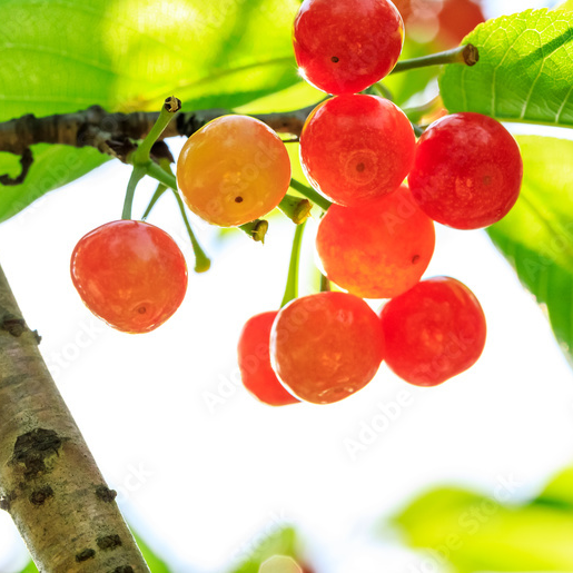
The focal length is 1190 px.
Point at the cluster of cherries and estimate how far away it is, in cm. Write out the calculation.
Position in the image: (347, 233)
Opposite edges: (120, 329), (464, 112)
Apparent span = √((464 − 120)² + (329 − 112)²) = 407 px
Real span ≈ 6.3 cm
Depth = focal length × real span ÷ apparent span = 1190 × 6.3 ÷ 407 = 18.4 cm
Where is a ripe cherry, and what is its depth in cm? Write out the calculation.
Position in the image: (466, 171)
Opposite edges: (461, 229), (472, 112)
Apparent span = √((472 − 461)² + (229 − 112)²) = 118 px
Real span ≈ 1.8 cm
Depth = focal length × real span ÷ apparent span = 1190 × 1.8 ÷ 118 = 18.2 cm
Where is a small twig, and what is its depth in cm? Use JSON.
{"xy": [96, 129], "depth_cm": 19.9}
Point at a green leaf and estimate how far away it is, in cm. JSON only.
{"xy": [111, 51], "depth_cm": 21.7}
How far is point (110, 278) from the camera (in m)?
0.185
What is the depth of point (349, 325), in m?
0.197
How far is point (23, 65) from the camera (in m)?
0.217
